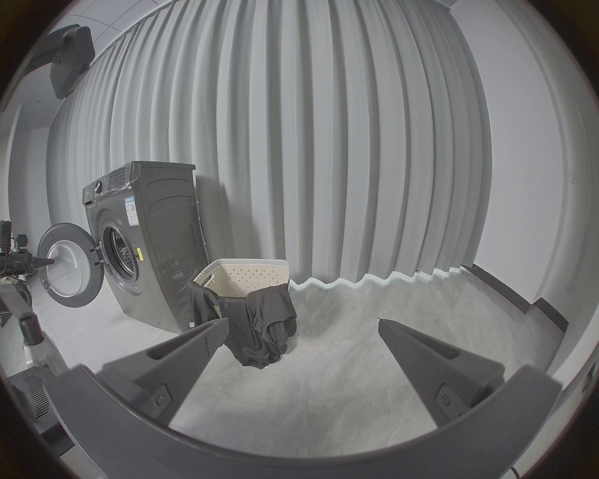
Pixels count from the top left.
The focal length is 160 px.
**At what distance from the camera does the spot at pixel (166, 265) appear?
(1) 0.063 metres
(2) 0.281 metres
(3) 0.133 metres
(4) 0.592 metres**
(4)

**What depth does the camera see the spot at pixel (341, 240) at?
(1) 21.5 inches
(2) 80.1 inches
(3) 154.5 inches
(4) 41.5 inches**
(4)

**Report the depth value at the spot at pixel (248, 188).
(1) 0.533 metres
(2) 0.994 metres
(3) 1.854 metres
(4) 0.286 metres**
(2)

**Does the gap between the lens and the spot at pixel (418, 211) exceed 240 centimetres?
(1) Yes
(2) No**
(2)

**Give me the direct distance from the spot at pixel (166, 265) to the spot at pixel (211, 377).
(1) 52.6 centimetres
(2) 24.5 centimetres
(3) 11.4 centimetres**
(1)

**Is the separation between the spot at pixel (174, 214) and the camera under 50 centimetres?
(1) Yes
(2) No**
(2)

